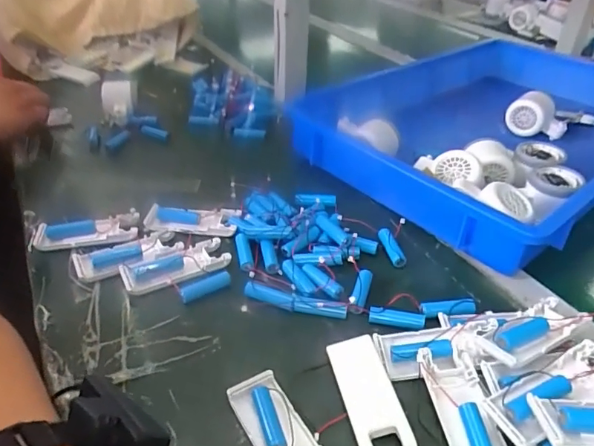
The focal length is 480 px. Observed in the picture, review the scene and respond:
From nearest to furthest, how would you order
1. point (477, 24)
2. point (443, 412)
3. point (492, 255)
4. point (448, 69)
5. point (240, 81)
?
1. point (443, 412)
2. point (492, 255)
3. point (240, 81)
4. point (448, 69)
5. point (477, 24)

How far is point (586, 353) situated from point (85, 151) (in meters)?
0.673

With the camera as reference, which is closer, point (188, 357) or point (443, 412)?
point (443, 412)

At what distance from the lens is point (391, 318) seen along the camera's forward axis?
17.07 inches

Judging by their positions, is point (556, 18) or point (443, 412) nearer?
point (443, 412)

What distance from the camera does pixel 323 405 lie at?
36.7 centimetres

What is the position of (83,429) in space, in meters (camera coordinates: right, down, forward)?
(-0.123, 0.119, 0.276)

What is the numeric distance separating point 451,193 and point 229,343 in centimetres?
25.5

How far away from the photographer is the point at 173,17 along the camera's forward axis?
3.225 feet

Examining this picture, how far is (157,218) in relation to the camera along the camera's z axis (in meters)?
0.551

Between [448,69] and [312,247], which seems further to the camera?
[448,69]

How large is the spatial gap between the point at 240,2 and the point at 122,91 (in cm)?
178.4

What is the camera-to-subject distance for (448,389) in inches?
14.72

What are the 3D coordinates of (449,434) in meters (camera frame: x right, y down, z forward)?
(0.111, 0.153, 0.347)

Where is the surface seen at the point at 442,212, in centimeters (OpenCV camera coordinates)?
(15.2, -1.1, 49.8)

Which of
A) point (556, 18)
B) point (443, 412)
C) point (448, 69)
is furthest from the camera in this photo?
point (556, 18)

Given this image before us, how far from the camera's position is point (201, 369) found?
39.6 cm

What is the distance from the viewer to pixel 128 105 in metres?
0.750

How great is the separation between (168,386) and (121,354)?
5.6 centimetres

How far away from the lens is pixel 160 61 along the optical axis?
963mm

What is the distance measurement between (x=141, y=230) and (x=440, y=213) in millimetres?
324

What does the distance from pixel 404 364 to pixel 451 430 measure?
0.061 m

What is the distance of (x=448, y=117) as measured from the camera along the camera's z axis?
79.1 cm
